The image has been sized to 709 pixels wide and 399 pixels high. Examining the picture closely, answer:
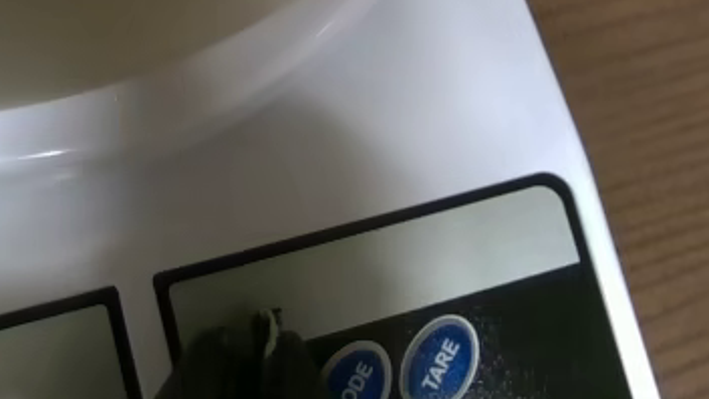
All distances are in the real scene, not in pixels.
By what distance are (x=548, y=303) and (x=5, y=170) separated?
86 mm

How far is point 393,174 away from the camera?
104 mm

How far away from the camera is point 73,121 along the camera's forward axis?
0.301ft

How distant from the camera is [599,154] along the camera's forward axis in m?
0.136

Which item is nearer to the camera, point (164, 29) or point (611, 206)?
point (164, 29)

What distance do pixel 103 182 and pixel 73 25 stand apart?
2.3 centimetres

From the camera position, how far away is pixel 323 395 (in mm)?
76

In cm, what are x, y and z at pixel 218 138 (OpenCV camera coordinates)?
(-2.1, -0.9, 9.8)

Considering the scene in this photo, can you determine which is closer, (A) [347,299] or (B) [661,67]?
(A) [347,299]

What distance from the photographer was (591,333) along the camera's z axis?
0.112m

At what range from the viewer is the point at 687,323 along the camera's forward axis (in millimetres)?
134

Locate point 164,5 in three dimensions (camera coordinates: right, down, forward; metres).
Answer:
(-0.028, -0.029, 0.092)

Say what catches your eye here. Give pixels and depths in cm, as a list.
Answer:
- scale [446, 81]: 10.7 cm

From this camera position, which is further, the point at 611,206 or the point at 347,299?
the point at 611,206

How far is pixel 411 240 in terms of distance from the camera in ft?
0.341

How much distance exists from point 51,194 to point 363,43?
0.054 metres

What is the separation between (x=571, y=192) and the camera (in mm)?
112
